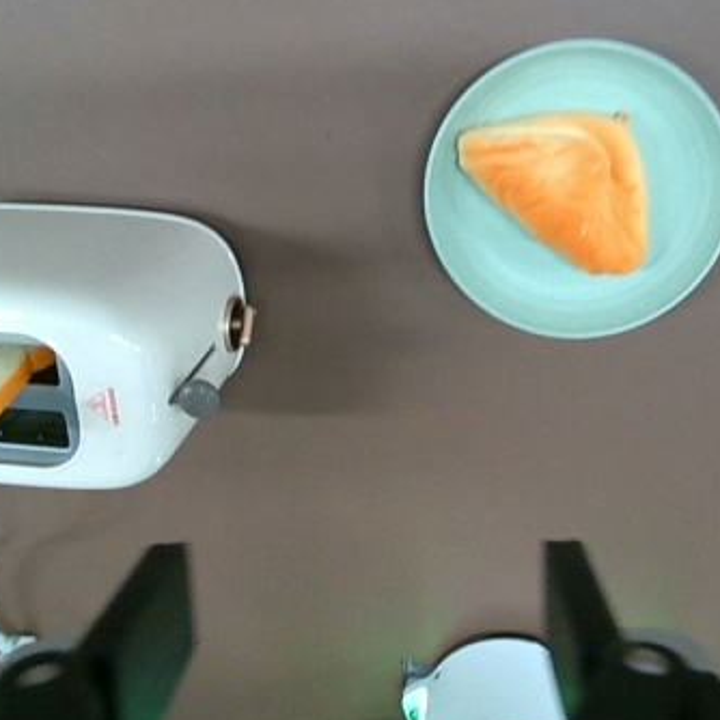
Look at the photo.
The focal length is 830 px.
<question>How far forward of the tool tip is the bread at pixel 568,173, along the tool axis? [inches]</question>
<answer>14.8 inches</answer>
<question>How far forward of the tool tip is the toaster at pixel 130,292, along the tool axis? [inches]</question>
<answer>12.9 inches</answer>
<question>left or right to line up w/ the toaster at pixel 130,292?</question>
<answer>Left</answer>
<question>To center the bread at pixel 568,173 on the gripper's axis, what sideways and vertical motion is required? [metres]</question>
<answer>Right 0.096 metres; up 0.064 metres</answer>
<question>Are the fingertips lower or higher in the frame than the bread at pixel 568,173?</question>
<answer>Lower</answer>
